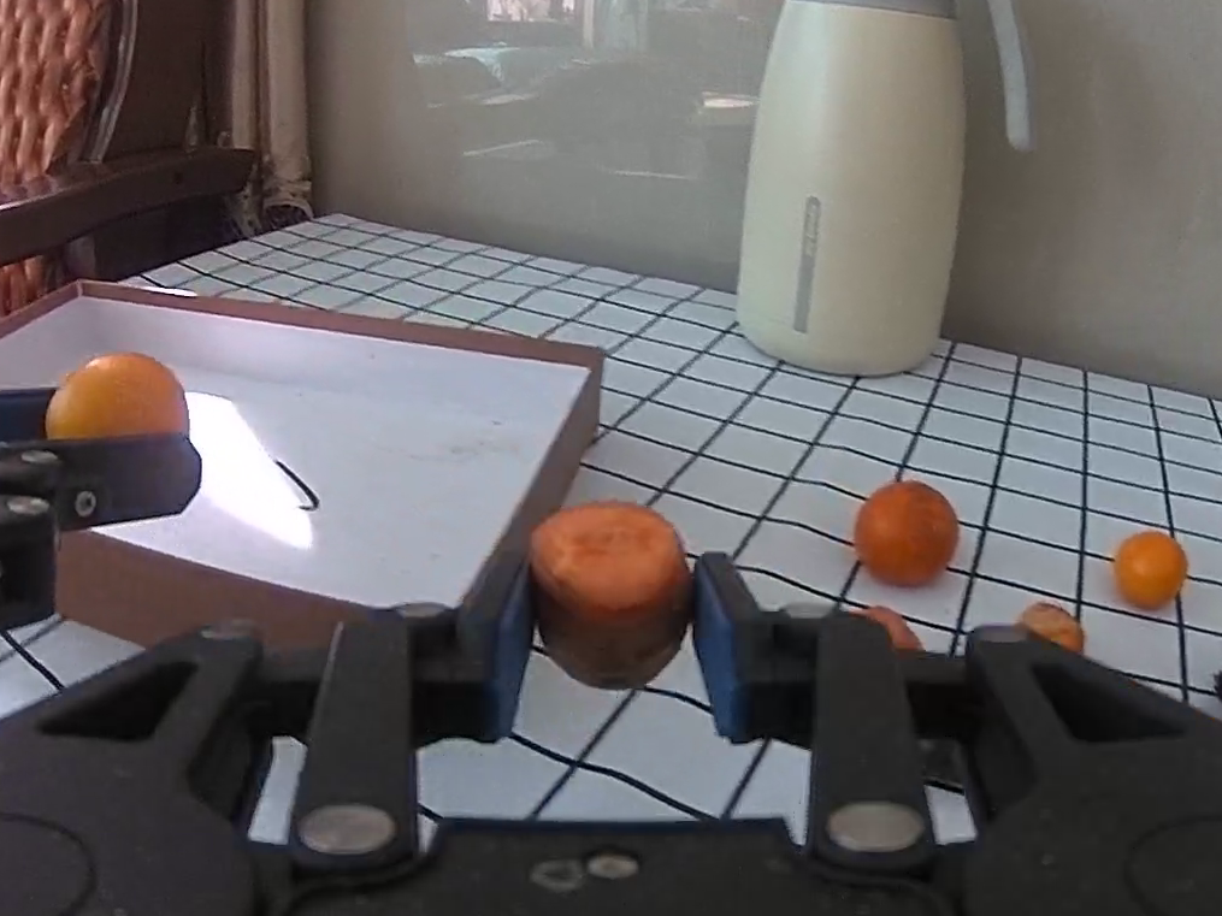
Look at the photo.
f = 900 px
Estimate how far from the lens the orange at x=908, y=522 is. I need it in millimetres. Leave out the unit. 320
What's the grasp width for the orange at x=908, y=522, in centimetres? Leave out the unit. 4
